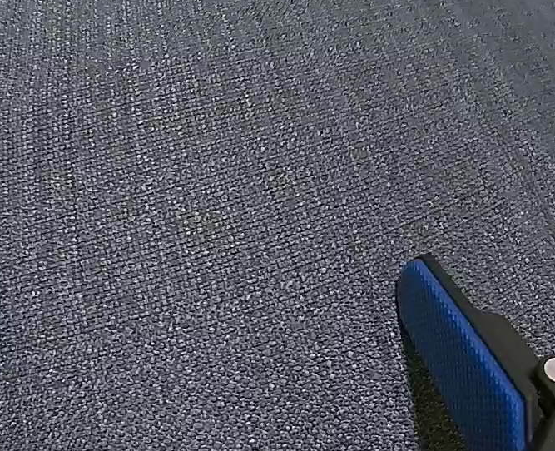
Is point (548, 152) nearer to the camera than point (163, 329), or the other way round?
point (163, 329)

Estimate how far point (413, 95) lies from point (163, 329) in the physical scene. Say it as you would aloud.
ten centimetres

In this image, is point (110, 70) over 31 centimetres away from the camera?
no

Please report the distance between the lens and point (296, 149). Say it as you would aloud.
fourteen centimetres

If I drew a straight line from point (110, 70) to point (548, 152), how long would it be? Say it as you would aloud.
fourteen centimetres

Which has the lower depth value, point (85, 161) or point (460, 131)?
point (85, 161)

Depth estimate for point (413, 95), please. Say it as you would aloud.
fifteen centimetres

